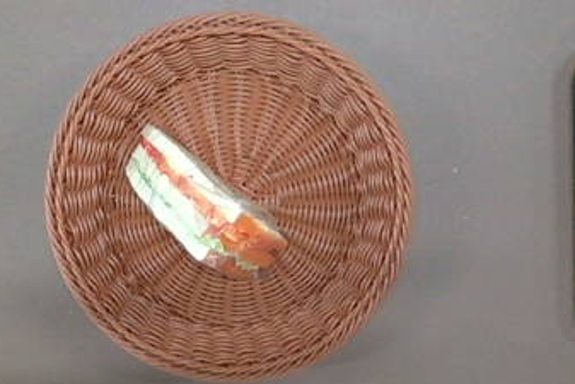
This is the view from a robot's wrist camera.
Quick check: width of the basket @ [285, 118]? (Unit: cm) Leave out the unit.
28.9
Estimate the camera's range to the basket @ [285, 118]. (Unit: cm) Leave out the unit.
54.9
